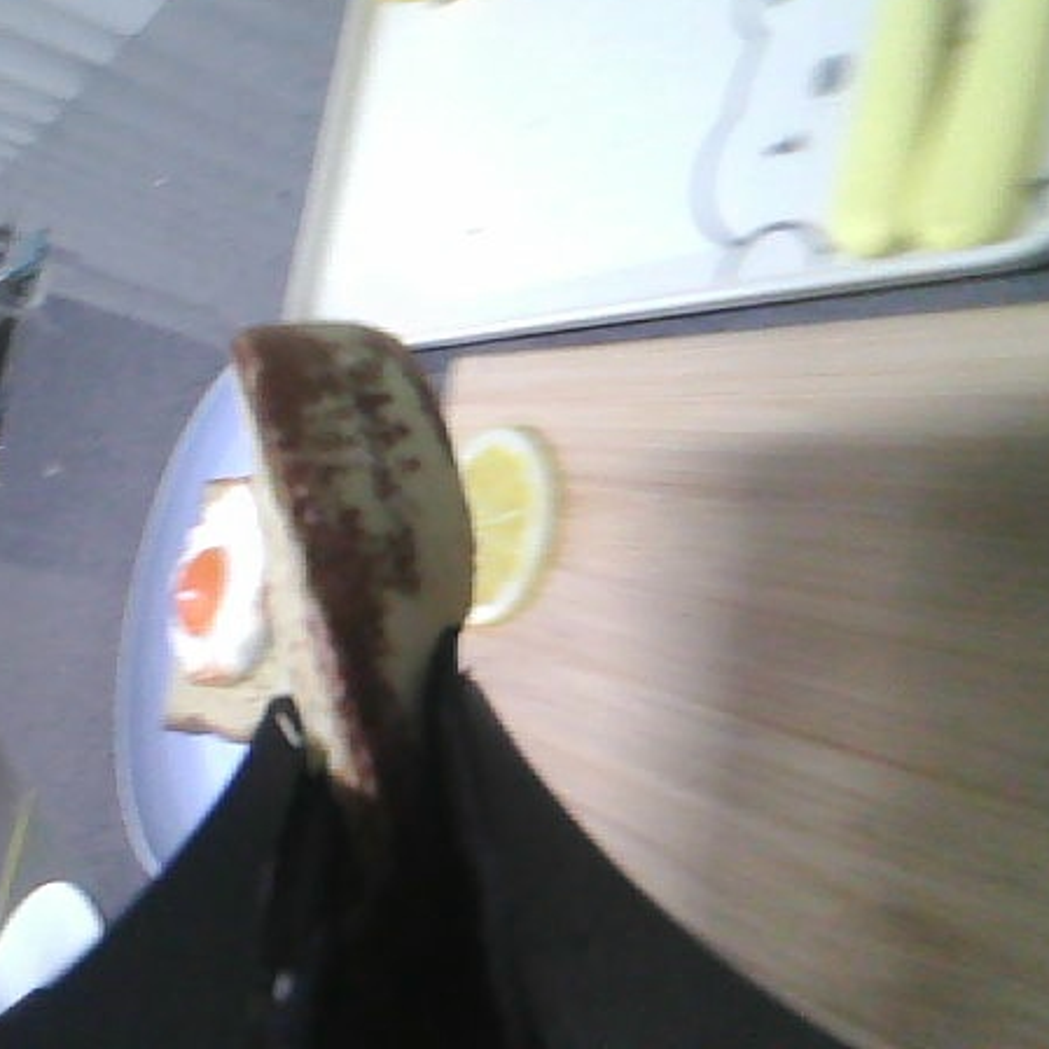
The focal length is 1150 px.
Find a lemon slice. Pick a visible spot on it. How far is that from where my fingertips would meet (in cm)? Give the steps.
Where the fingertips would meet: pixel (386, 776), depth: about 11.7 cm
Lemon slice: pixel (508, 470), depth: about 32.9 cm
Ahead = object depth - fingertip depth = 32.9 - 11.7 = 21.2 cm
Right of the fingertips: about 4.0 cm
Down from the fingertips: about -2.9 cm
Straight-line distance = sqrt(ahead^2 + right^2 + down^2) = sqrt(21.2^2 + 4.0^2 + (-2.9)^2) = 21.8 cm
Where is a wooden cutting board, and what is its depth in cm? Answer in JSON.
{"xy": [802, 669], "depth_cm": 22.9}
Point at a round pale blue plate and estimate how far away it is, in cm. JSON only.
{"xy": [169, 774], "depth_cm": 50.9}
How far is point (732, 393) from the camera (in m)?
0.265
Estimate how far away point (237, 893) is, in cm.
7.7
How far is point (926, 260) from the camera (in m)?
0.230
